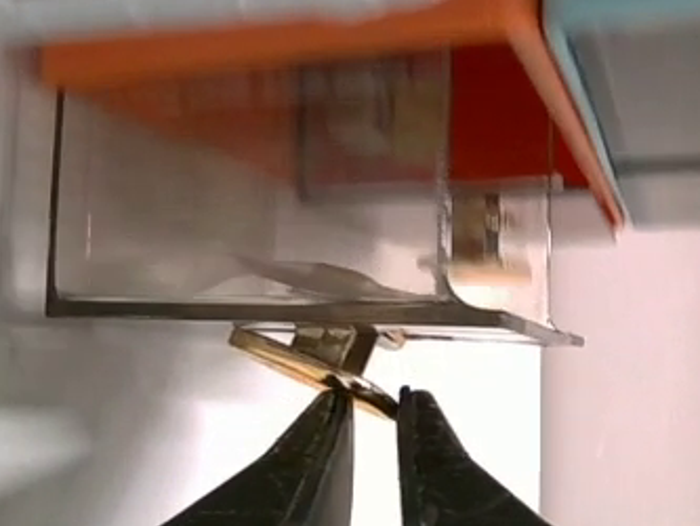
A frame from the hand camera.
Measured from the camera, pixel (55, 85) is 12.9 centimetres away.
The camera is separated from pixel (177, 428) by 15.8 centimetres.
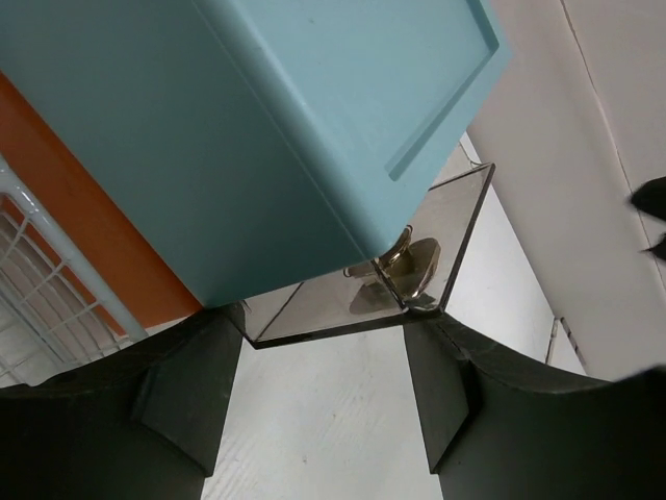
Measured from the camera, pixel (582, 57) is 43.7 centimetres away.
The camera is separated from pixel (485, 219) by 49.7 centimetres.
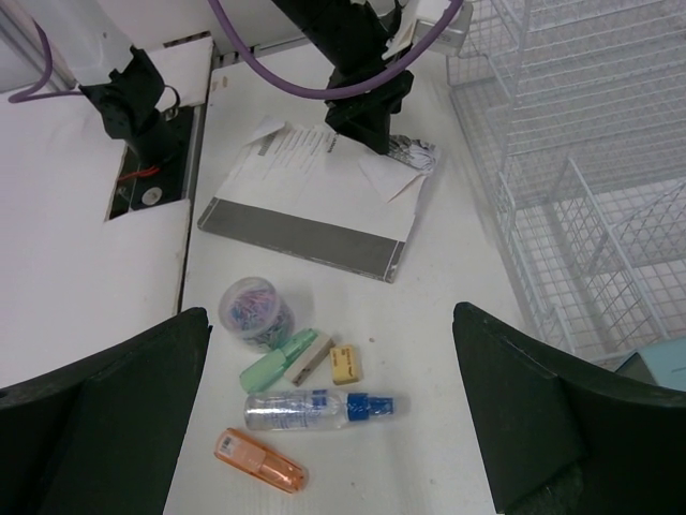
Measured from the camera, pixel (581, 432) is 6.9 centimetres away.
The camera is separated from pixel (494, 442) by 11.1 centimetres.
